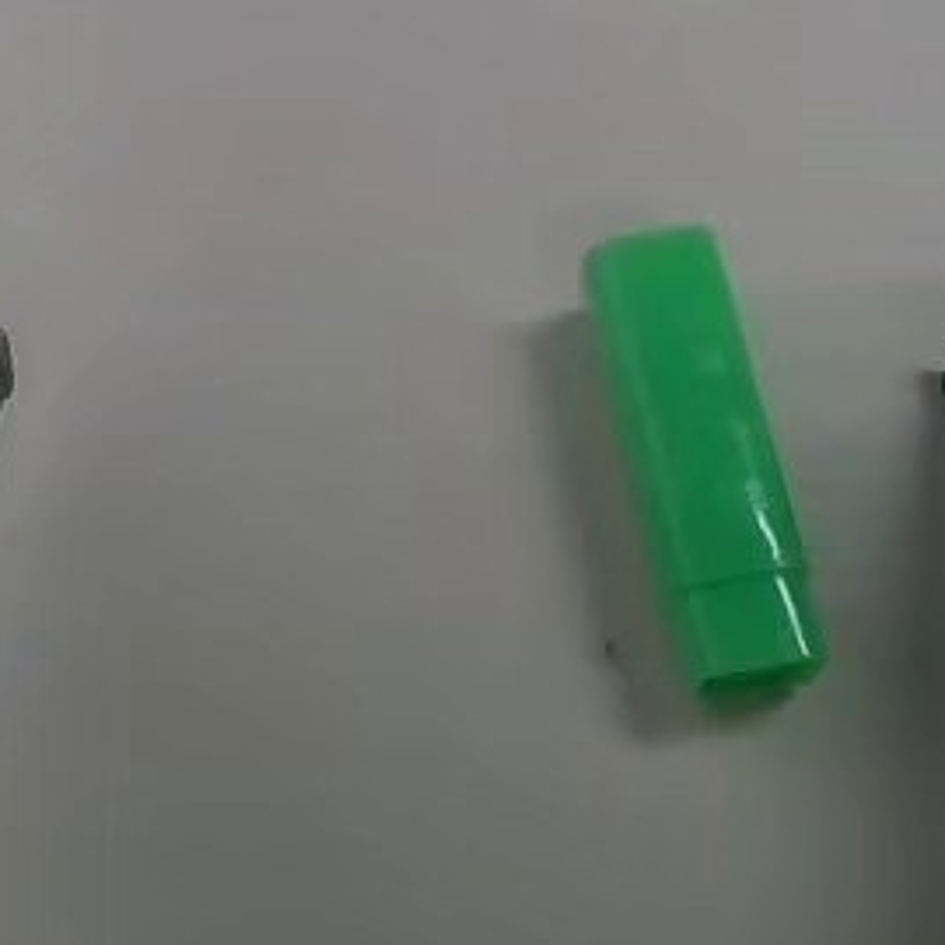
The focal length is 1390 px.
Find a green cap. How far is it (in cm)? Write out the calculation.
Position in the image: (677, 355)
Edge pixels: (648, 233), (759, 688)
Apparent size = sqrt((759 - 648)^2 + (688 - 233)^2) = 468 px
Physical size: about 3.2 cm
Distance = focal length * physical size / apparent size = 1390 * 3.2 / 468 = 9.5 cm
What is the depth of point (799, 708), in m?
0.090
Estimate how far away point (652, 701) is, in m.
0.092
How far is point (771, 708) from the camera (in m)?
0.090
